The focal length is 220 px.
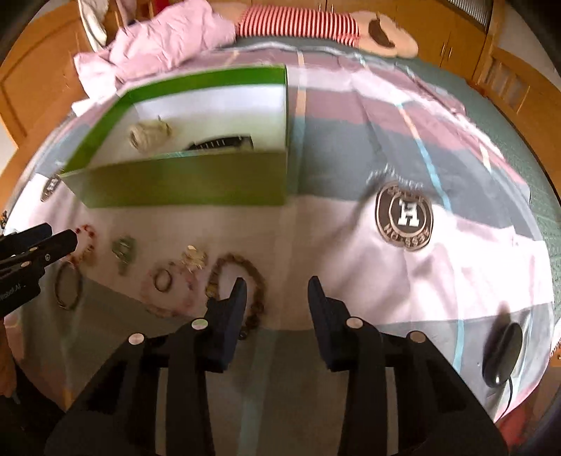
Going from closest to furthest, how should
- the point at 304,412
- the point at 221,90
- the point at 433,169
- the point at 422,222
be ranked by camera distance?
the point at 304,412 → the point at 422,222 → the point at 433,169 → the point at 221,90

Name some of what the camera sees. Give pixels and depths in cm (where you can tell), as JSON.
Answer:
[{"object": "thin bangle", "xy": [68, 286]}, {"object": "brown bead bracelet", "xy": [255, 276]}, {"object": "bed cover", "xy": [403, 274], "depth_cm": 17.6}, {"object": "green box", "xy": [182, 182], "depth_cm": 18.0}]

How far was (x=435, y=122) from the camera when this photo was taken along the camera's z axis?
29.8 centimetres

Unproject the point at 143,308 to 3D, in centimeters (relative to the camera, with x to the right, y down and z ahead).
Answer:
(-12.2, 7.3, 16.0)

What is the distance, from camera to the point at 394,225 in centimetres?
19.7

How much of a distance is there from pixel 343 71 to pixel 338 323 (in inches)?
21.88

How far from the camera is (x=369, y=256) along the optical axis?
0.611 feet

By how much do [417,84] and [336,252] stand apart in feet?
2.02

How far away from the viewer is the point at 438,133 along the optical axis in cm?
29.1

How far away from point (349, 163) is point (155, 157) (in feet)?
0.69

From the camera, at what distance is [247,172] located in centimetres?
17.0

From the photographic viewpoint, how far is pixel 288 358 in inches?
5.71

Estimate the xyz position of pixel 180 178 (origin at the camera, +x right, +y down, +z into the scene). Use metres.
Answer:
(-0.086, -0.044, 0.174)

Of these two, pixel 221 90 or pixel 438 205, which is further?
pixel 221 90

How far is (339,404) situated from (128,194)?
0.924 feet

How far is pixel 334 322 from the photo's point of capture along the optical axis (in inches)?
2.95

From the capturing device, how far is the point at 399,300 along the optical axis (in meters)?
0.16

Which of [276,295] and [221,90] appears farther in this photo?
[221,90]
